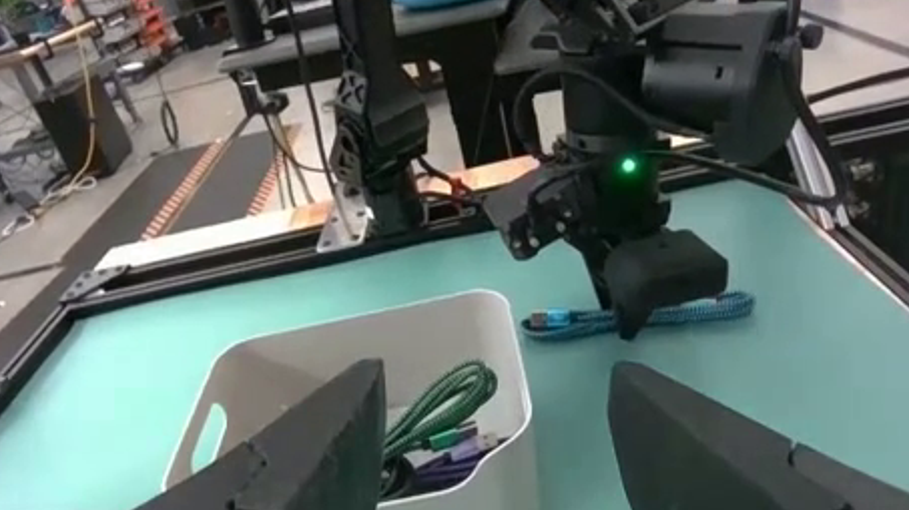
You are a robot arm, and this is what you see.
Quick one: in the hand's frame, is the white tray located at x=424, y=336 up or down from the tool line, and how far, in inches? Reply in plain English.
It's 5.8 inches down.
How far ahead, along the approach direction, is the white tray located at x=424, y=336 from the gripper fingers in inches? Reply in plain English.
13.0 inches from the fingertips.
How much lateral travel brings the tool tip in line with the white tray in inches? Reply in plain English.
Maybe 0.9 inches left.
